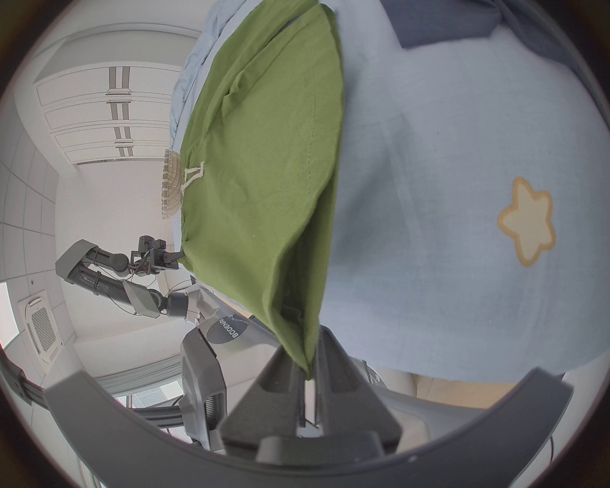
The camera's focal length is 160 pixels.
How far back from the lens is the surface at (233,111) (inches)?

About 7.1 in.

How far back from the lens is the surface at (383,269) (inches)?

About 3.5 in.

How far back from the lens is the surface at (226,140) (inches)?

About 7.7 in.

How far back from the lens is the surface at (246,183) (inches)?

About 6.7 in.

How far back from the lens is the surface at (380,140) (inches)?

About 3.1 in.

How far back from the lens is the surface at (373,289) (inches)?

About 3.7 in.

